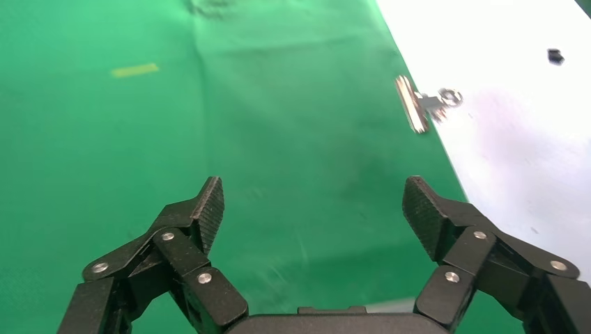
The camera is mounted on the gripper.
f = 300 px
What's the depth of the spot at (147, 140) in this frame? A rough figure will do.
About 297 millimetres.
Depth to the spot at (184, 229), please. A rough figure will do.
About 109 millimetres.
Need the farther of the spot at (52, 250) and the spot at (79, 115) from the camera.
The spot at (79, 115).
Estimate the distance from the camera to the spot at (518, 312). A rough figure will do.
About 95 millimetres.
